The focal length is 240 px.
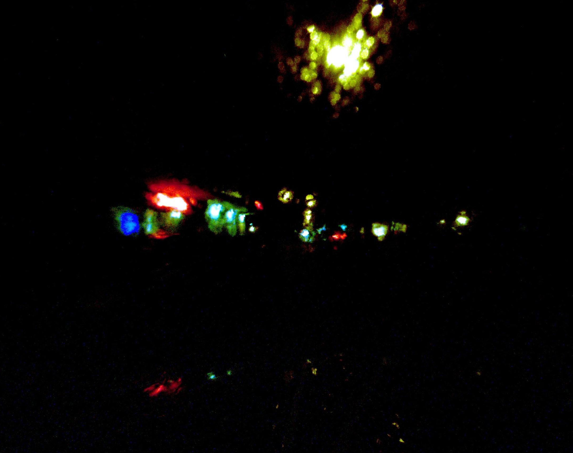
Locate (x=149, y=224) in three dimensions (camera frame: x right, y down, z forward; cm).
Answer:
(-667, -9, 1247)

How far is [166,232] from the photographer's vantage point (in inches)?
544

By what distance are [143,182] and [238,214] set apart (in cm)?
1477

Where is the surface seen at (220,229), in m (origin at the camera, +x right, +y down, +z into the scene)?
(-5.40, 0.31, 20.37)

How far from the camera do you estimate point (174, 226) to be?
14540mm

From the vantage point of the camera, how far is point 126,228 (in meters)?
10.5

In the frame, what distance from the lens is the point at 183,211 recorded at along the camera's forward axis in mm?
14452

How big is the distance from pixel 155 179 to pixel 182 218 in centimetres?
600

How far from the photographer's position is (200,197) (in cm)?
1439

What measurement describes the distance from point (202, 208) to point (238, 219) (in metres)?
8.50

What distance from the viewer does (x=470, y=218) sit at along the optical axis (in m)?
12.6

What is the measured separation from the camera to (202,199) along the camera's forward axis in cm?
1528

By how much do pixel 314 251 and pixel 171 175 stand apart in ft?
40.6

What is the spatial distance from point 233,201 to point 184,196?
3962 mm

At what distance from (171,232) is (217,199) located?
3284mm

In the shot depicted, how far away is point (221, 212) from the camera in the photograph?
20.5 metres

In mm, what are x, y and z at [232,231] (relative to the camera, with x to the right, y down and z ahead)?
(-5132, 549, 23534)

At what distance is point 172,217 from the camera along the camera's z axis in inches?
600
